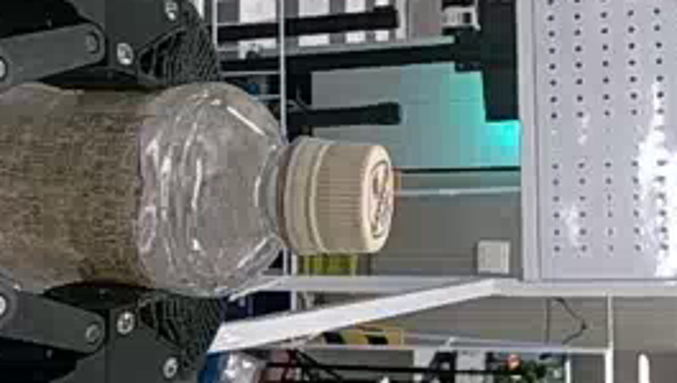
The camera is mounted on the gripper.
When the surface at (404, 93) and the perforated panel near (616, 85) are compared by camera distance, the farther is the surface at (404, 93).
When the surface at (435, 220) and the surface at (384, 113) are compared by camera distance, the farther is the surface at (435, 220).
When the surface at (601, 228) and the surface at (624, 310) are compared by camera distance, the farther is the surface at (624, 310).
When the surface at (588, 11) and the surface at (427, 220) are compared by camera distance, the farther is the surface at (427, 220).
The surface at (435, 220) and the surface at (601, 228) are 1.7 meters apart.
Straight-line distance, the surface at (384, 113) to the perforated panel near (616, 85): 1.3 meters.
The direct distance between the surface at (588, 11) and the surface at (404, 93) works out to 1.8 meters.
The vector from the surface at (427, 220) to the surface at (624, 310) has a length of 0.8 meters.
